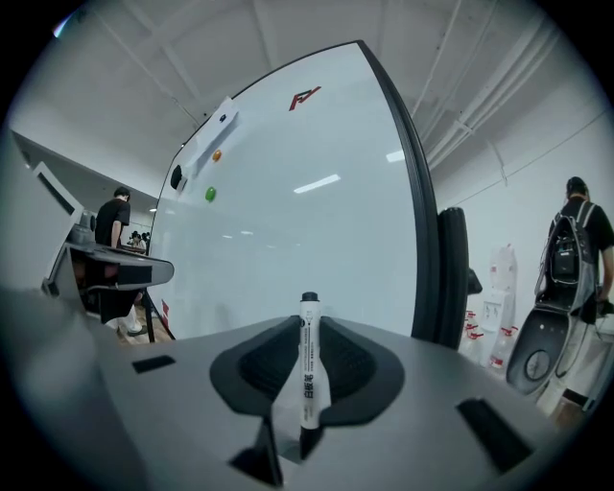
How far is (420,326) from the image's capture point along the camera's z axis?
0.09 metres

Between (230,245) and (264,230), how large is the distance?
71 millimetres

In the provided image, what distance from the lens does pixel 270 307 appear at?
158 mm

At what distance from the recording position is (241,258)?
19.0 cm

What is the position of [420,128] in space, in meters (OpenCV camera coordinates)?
(1.771, -1.884, 1.587)

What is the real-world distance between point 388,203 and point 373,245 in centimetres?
4.1

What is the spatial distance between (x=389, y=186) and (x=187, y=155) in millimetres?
794

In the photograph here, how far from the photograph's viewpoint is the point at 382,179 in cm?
12.5

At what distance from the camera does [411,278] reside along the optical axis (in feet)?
0.34

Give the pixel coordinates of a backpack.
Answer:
[580,259]

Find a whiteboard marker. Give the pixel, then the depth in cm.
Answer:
(308, 379), 9.0 cm

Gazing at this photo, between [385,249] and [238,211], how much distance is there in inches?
8.17

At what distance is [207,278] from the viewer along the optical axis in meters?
0.23

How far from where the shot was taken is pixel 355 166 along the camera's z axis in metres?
0.14

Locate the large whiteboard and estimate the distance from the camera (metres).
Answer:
(308, 221), 0.153 metres

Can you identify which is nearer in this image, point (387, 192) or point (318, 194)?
point (387, 192)

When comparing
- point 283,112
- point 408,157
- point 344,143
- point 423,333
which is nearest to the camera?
point 423,333

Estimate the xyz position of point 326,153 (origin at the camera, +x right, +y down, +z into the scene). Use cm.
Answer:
(2.0, -11.0, 15.7)

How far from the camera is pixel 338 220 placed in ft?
0.46

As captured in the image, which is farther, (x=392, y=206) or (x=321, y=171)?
(x=321, y=171)
